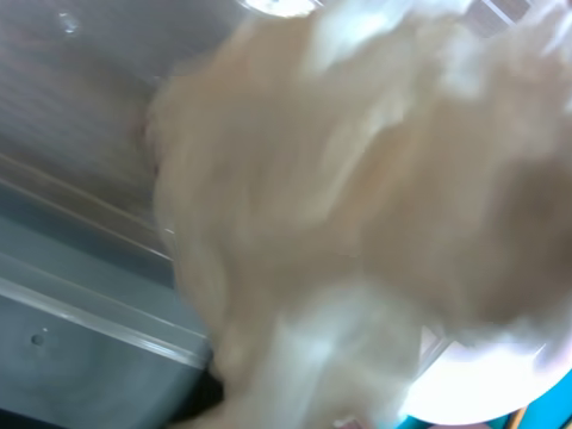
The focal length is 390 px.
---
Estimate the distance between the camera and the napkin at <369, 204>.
Depth: 11.3 centimetres.

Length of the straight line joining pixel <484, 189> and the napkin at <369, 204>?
The distance is about 3.1 centimetres.

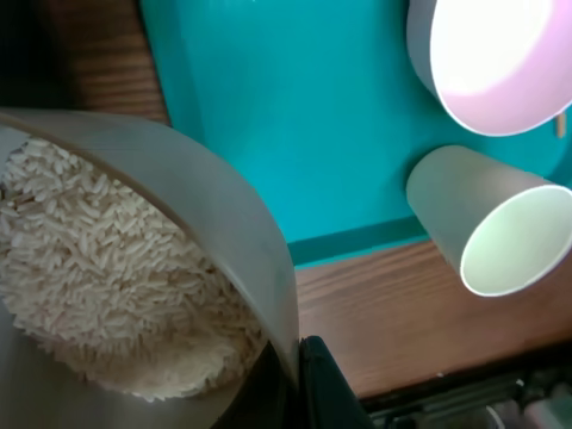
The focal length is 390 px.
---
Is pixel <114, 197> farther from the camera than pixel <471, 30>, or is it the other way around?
Pixel <471, 30>, it's more distant.

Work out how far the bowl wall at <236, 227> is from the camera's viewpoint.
The bowl wall at <236, 227> sits about 8.5 centimetres away.

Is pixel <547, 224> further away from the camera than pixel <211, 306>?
Yes.

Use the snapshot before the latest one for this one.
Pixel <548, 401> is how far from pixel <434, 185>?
My estimate is 37.3 centimetres.

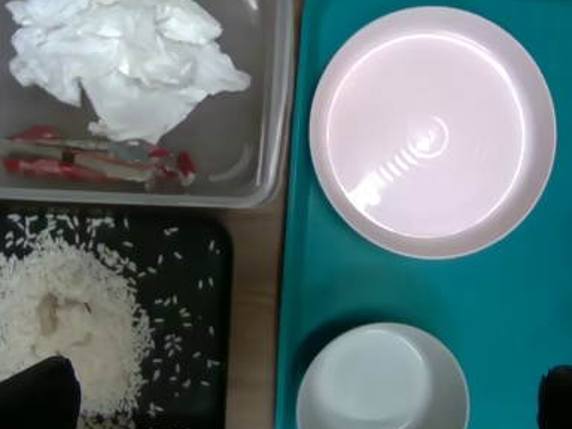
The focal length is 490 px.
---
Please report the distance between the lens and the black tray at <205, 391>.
37.3 centimetres.

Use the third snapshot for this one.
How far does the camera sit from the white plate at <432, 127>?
37.2 centimetres or so.

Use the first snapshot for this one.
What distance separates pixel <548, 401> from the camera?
Depth: 37.4 centimetres.

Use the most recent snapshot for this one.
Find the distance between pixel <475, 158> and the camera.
I'd estimate 37.2 centimetres.

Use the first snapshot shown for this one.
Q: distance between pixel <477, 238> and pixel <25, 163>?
22.0 centimetres

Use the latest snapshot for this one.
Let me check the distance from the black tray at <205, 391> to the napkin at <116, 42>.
It's about 26.0 centimetres.

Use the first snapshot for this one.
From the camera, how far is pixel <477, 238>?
11.0 centimetres or so.

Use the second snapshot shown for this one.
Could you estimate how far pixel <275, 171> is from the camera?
24.9 centimetres, roughly.

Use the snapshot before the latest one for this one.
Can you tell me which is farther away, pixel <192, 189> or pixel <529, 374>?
Pixel <529, 374> lies farther out.

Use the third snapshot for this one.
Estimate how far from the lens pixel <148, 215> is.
The camera is 36.9 centimetres from pixel <148, 215>.

